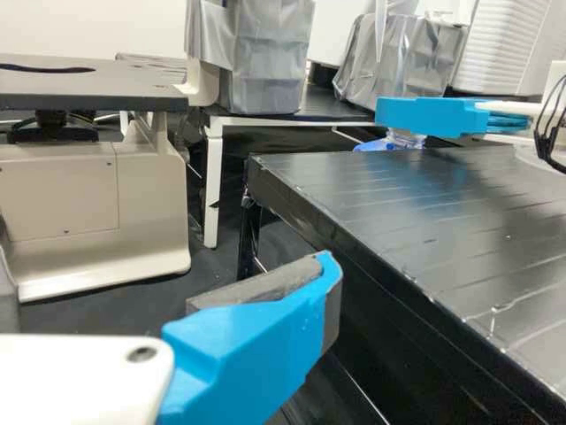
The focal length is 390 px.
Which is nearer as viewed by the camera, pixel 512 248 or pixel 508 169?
pixel 512 248

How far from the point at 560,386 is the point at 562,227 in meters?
0.149

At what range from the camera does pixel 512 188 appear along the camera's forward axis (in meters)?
0.288

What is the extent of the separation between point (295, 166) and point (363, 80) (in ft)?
0.896

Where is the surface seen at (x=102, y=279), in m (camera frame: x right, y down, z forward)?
(-0.171, 0.063, 0.369)

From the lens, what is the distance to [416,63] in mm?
438

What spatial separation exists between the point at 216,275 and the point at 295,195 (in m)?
0.213

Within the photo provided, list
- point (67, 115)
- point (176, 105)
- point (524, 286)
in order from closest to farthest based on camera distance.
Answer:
point (524, 286)
point (176, 105)
point (67, 115)

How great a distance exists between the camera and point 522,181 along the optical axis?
0.309 metres

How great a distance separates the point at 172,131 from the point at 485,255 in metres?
0.329

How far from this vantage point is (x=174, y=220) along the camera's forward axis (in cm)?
39.2

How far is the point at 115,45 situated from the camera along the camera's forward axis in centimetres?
89.7

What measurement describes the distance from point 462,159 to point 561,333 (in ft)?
0.769

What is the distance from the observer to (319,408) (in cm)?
26.3

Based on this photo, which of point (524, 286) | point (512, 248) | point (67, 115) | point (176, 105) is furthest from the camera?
point (67, 115)

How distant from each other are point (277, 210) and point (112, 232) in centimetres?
19.5

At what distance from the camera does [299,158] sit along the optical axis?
0.953ft

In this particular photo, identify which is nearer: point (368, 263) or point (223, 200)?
point (368, 263)

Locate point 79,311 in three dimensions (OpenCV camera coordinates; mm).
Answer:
(-180, 87, 345)

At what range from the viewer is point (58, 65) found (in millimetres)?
365

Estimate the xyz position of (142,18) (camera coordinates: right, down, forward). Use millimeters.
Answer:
(-324, -451, 902)

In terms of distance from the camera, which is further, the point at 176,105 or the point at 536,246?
the point at 176,105

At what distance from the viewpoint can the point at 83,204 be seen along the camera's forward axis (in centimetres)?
34.5
